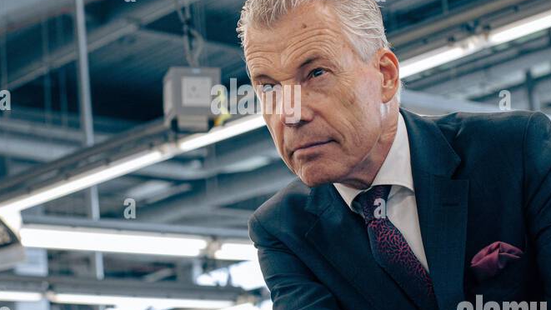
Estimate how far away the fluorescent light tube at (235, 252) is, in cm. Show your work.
Endpoints: (214, 251), (256, 254)
Physical span ≈ 26.1 cm
Apparent span = √((256 - 214)² + (254 - 251)²) = 42 px
Focal length ≈ 1160 px
Depth = focal length × physical span / apparent span = 1160 × 26.1 / 42 = 720.9 cm
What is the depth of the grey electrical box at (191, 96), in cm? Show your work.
Endpoints: (191, 66), (191, 133)
Physical span ≈ 31.4 cm
Apparent span = 133 - 66 = 67 px
Depth = focal length × physical span / apparent span = 1160 × 31.4 / 67 = 543.6 cm
